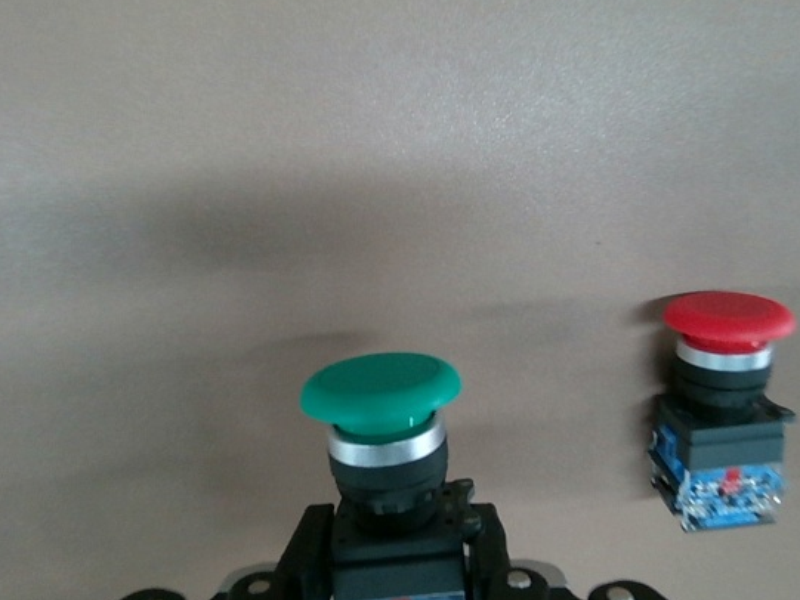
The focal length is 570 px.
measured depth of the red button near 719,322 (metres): 0.17
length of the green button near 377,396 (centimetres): 4
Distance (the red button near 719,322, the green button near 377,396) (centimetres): 11
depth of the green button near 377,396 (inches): 5
